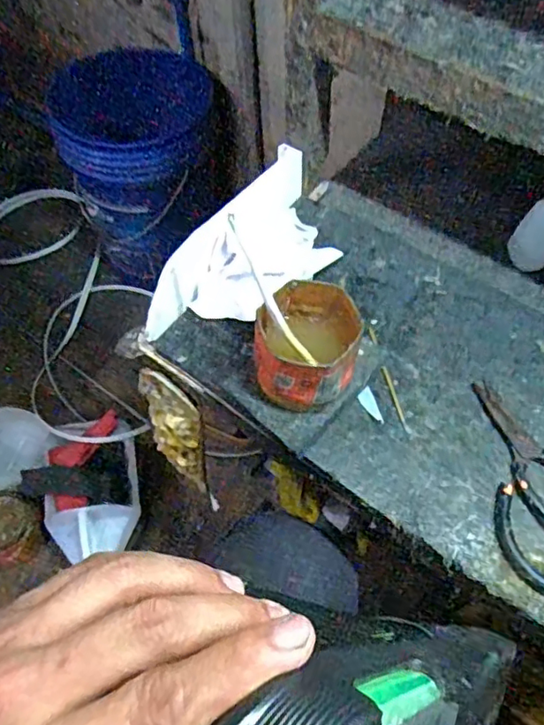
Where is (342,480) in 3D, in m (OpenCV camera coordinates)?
(0.056, 0.093, 0.460)

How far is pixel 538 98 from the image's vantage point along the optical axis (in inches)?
16.06

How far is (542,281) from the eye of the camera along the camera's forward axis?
22.31 inches

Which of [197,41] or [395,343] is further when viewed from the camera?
[197,41]

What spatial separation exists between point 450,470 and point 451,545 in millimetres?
60

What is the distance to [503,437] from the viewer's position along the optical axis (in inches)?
18.83

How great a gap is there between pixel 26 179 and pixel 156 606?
1151mm

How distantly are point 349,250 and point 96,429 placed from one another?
62.3 cm

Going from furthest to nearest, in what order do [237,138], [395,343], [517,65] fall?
1. [237,138]
2. [395,343]
3. [517,65]

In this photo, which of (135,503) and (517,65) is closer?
(517,65)

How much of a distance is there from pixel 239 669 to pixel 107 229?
1.126 m

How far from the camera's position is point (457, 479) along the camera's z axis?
18.20 inches

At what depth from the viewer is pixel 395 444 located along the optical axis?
478 mm

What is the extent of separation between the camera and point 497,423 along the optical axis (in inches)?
19.10

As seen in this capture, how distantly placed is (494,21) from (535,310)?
0.247 metres

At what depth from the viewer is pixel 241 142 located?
1174 millimetres

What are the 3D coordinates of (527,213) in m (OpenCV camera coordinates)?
(0.243, -0.141, 0.552)

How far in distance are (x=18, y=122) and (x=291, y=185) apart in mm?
705

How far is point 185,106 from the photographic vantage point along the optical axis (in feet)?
3.708

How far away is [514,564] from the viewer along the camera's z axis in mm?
423

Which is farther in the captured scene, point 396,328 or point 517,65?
point 396,328

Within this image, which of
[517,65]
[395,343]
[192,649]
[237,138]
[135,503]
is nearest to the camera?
[192,649]

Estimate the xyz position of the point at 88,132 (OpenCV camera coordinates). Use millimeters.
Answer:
(-339, -426, 1075)
